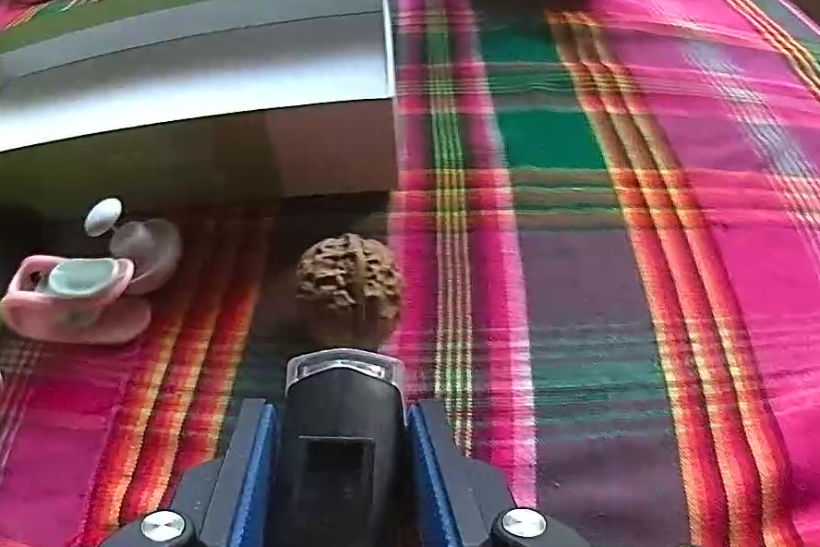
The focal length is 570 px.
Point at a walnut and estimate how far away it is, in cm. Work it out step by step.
Pixel: (351, 285)
Edges: (296, 287), (401, 293)
Size in the image = sqrt((401 - 296)^2 + (293 - 287)^2) = 105 px
True size ≈ 2.6 cm
Distance = focal length * true size / size in the image = 570 * 2.6 / 105 = 14.1 cm
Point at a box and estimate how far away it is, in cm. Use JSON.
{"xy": [254, 81], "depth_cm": 24.4}
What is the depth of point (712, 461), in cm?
10.9
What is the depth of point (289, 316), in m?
0.16
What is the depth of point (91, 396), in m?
0.15
